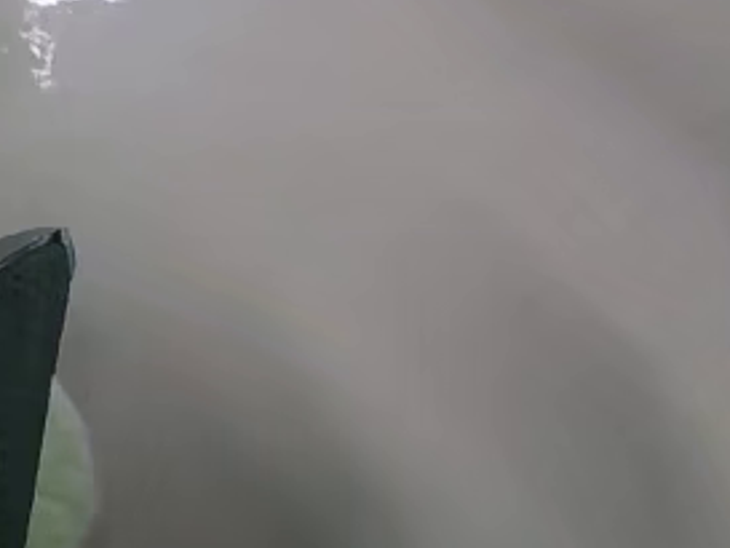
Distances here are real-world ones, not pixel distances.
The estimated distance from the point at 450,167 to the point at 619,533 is 6.4 centimetres.
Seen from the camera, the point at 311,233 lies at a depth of 15.9 centimetres.
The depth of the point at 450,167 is 16.9 centimetres.
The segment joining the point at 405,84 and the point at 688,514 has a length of 8.5 centimetres.
